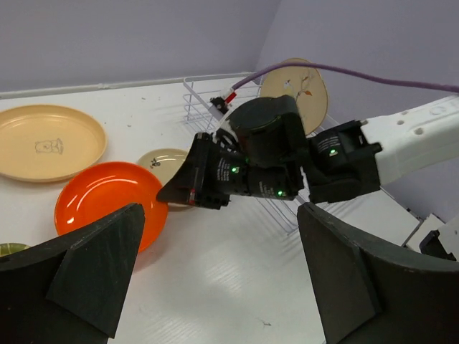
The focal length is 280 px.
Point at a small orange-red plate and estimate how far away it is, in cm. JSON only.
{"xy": [105, 186], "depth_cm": 43.3}
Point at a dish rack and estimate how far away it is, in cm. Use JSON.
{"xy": [199, 120], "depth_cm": 71.1}
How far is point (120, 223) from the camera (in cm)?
12.0
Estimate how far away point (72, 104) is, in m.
0.603
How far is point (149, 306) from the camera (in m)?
0.374
